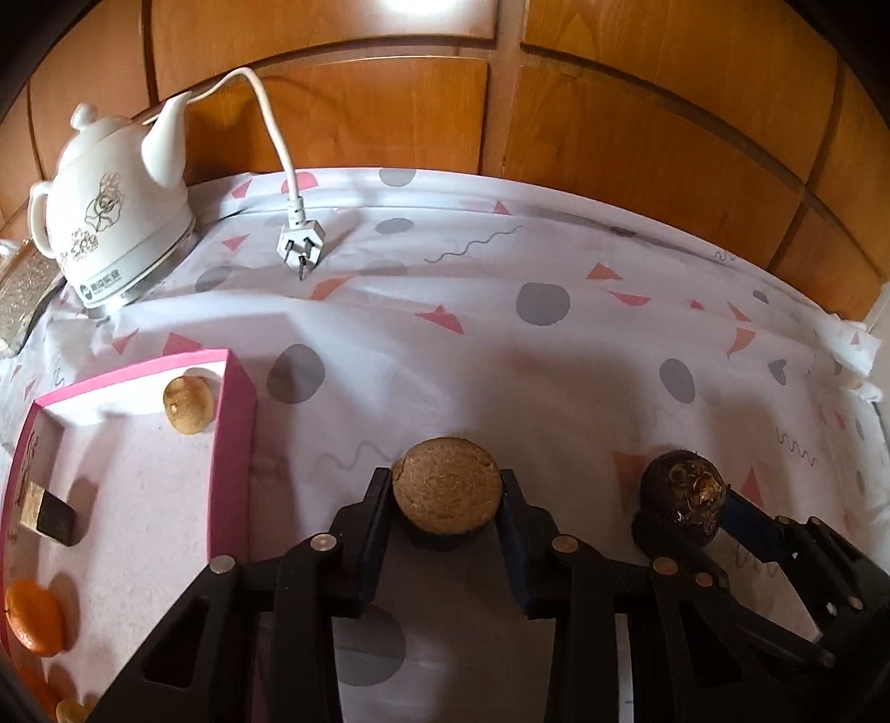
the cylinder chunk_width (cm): 3
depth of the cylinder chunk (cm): 10
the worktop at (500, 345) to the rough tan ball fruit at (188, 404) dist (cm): 15
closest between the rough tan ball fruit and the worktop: rough tan ball fruit
